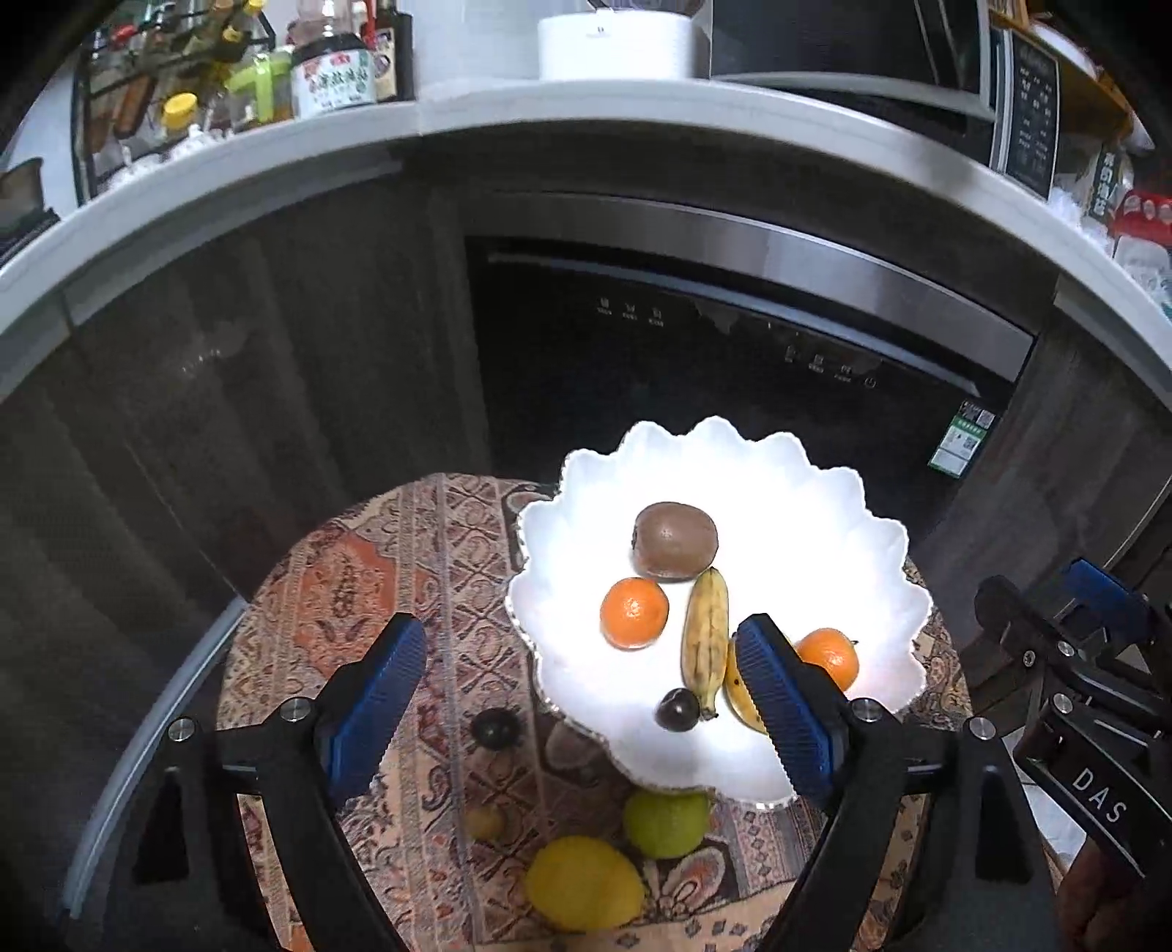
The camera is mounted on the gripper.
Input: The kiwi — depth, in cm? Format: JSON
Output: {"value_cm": 29.8}
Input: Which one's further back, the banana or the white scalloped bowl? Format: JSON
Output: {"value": "white scalloped bowl"}
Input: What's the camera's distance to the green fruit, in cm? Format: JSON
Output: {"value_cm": 18.4}
